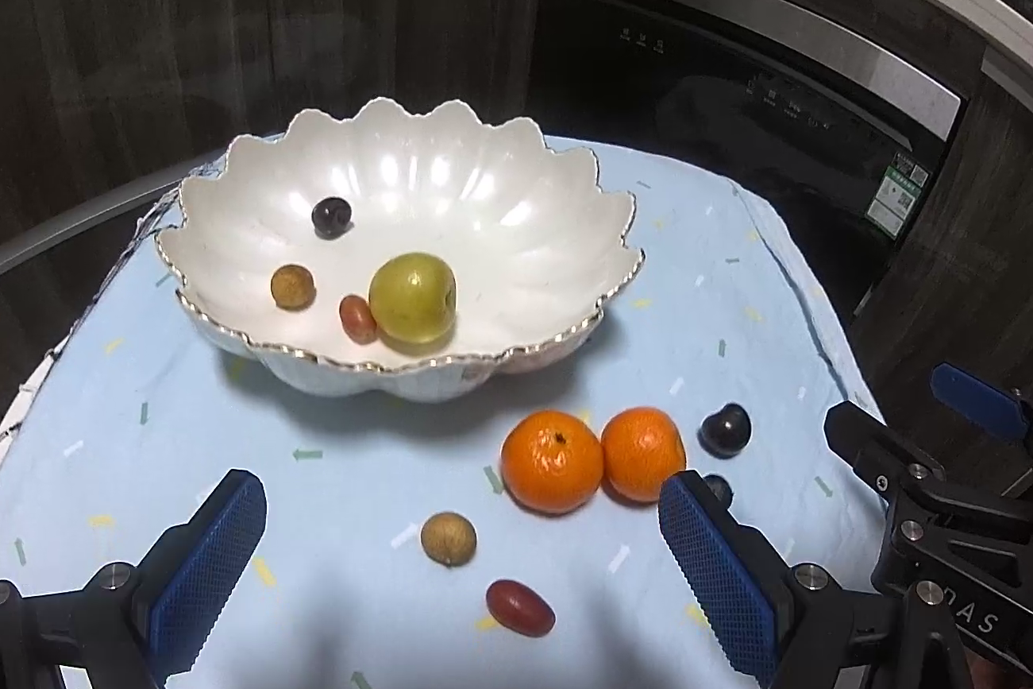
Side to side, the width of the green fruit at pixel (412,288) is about 45 millimeters.
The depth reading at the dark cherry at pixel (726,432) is 222 millimeters.
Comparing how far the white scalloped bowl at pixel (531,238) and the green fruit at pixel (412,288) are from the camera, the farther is the white scalloped bowl.
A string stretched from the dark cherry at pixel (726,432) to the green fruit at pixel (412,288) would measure 179 millimeters.
